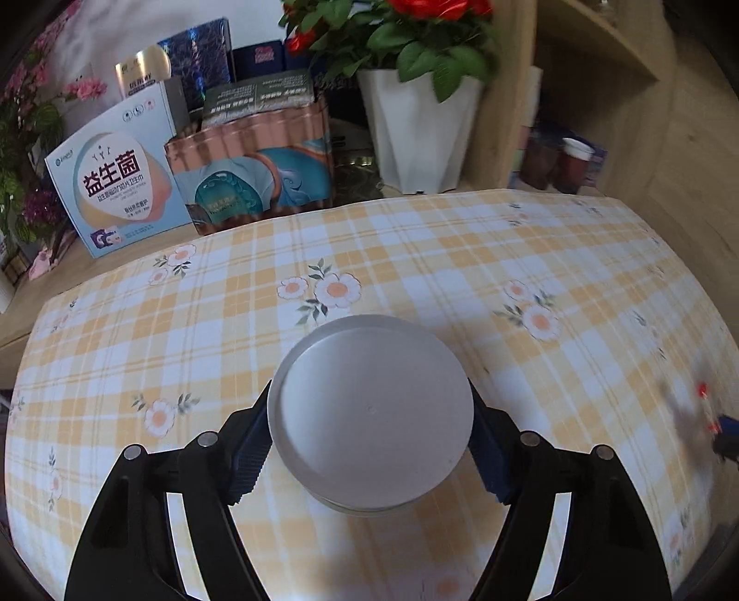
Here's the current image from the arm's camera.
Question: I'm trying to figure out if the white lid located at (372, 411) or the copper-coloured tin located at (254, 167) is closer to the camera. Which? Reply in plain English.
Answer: The white lid is the nearer one.

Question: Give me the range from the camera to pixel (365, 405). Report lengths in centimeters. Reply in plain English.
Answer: It's roughly 8.7 centimeters from the lens.

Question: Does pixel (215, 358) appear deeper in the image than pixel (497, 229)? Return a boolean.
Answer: False

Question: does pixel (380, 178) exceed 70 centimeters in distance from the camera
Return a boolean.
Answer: False

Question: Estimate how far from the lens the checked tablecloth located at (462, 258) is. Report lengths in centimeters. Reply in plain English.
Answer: The checked tablecloth located at (462, 258) sits about 26.1 centimeters away.

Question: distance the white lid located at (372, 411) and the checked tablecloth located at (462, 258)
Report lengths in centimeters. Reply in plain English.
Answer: Approximately 21.3 centimeters.

